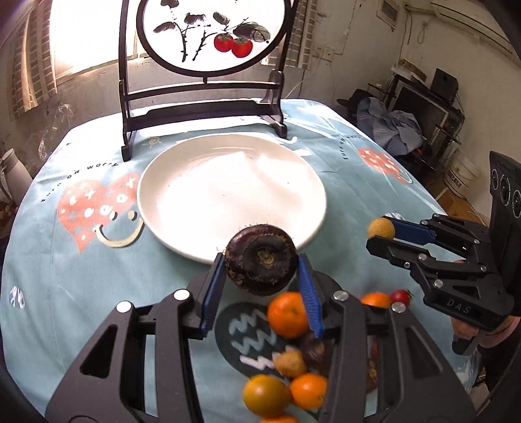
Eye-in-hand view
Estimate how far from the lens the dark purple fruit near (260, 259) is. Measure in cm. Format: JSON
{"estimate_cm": 11.1}
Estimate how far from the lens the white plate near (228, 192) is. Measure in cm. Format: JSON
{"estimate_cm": 28.1}
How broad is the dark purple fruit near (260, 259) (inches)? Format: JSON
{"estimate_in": 1.6}
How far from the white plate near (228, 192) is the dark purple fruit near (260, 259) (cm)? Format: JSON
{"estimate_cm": 18.3}
